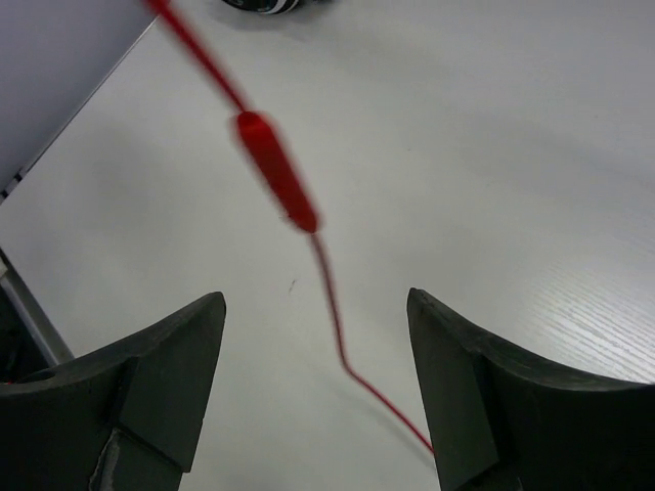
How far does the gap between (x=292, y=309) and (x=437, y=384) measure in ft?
0.73

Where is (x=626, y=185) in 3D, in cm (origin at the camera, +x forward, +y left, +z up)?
(27.2, -20.2, 4.3)

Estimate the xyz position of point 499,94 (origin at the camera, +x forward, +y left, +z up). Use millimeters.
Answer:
(330, -140, 126)

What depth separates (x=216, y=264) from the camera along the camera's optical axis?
370 millimetres

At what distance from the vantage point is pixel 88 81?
594 mm

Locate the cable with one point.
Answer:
(330, 281)

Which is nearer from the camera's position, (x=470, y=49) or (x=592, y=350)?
(x=592, y=350)

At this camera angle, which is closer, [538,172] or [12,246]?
[538,172]

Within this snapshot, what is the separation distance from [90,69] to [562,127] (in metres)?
0.63

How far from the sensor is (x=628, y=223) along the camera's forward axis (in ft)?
0.86

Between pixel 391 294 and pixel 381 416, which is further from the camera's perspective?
pixel 391 294

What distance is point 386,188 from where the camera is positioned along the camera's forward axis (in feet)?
1.10

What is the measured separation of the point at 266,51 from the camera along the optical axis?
0.45 metres

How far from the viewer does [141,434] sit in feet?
0.28

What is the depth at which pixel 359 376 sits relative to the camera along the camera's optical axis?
288mm

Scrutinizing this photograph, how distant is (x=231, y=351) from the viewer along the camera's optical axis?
1.090ft

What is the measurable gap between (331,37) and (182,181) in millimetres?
218

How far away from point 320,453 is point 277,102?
326mm
